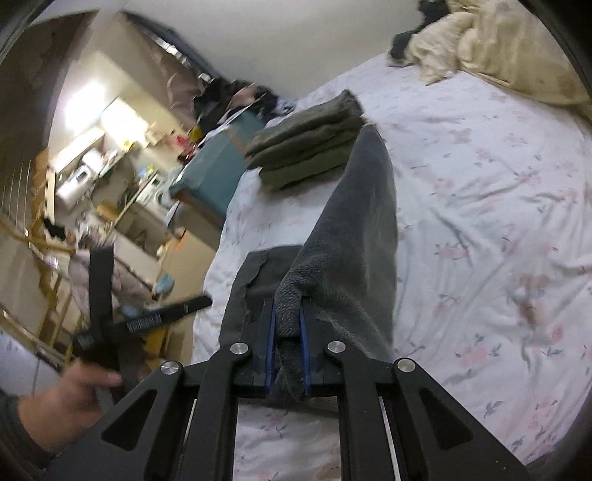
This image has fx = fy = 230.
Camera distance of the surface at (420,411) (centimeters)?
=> I'd estimate 4.5 cm.
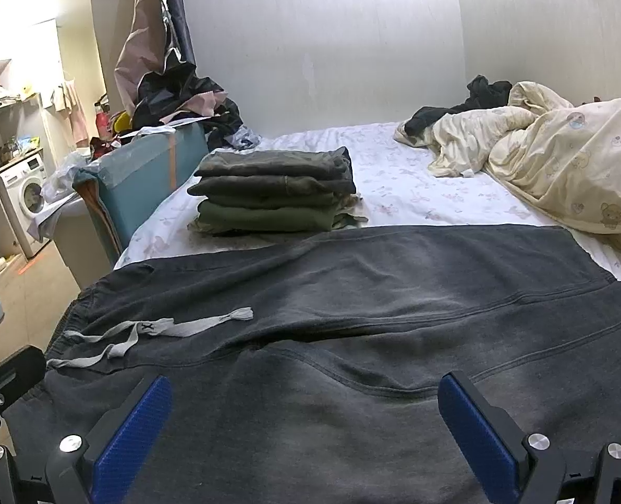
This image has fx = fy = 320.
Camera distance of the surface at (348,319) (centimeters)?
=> I'd estimate 37.5 cm.
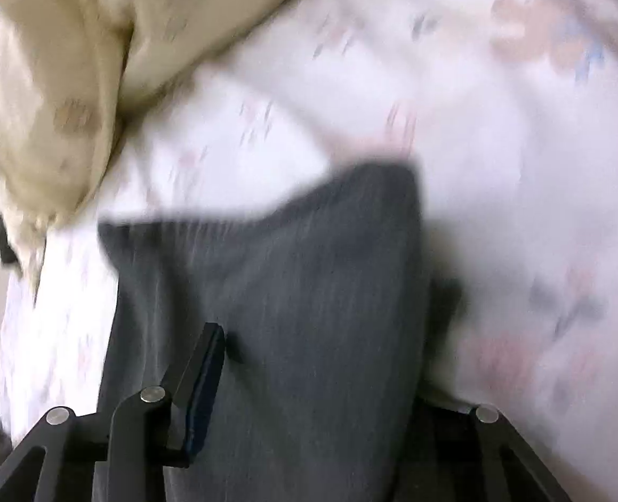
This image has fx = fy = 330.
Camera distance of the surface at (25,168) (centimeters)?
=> I'd estimate 30.0 cm.
